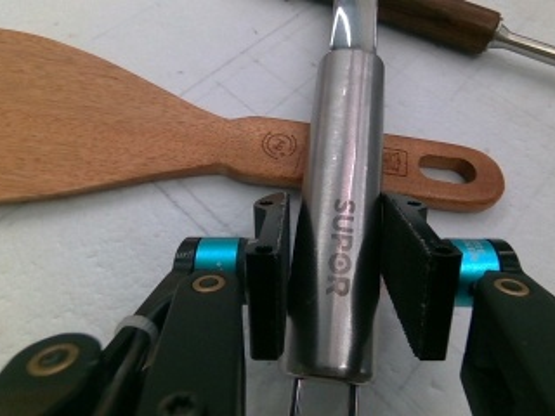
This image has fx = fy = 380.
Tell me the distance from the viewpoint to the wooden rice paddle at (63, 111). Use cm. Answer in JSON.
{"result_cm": 13.9}
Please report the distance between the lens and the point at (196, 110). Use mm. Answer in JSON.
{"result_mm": 138}
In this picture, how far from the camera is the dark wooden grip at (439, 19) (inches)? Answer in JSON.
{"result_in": 6.1}
